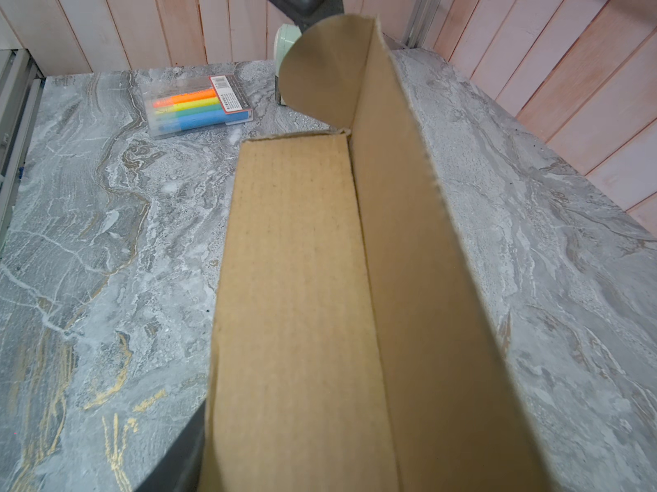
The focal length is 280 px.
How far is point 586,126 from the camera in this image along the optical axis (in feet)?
1.43

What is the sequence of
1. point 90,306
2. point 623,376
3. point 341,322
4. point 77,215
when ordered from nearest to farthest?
point 341,322, point 90,306, point 77,215, point 623,376

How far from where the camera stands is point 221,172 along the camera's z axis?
0.32m

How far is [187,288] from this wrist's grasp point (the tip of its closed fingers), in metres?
0.19

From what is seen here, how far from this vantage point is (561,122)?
1.501 feet

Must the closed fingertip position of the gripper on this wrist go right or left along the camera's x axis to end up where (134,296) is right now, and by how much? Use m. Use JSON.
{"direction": "left", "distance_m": 0.159}

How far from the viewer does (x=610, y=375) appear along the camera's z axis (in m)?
0.28

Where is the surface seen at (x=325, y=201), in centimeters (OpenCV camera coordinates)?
(-0.2, -1.5, 10.2)

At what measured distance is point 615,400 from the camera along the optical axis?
26.7 centimetres

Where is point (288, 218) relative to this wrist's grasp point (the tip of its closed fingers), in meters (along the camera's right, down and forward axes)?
(-0.003, -0.058, 0.004)

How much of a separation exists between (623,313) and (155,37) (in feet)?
2.40

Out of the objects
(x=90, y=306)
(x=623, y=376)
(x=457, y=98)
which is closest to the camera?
(x=90, y=306)

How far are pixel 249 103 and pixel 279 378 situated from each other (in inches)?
15.47

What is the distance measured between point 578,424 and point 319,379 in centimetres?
28.7

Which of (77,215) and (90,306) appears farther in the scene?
(77,215)

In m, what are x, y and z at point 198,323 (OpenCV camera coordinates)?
(-0.111, 0.062, 0.226)

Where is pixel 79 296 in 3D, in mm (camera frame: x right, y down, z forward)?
(-216, 41, 216)

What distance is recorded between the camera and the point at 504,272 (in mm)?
319

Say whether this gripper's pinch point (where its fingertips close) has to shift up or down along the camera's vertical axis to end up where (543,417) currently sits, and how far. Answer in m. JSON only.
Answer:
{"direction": "down", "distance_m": 0.080}

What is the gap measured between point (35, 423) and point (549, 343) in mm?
420

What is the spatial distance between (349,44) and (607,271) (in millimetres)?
401

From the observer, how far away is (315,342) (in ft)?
0.25

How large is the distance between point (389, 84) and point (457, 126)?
44.0 cm

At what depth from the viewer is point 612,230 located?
388mm

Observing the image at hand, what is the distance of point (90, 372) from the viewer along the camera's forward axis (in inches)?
7.51

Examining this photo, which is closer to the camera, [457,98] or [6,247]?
[6,247]

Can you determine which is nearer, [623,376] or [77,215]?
[77,215]
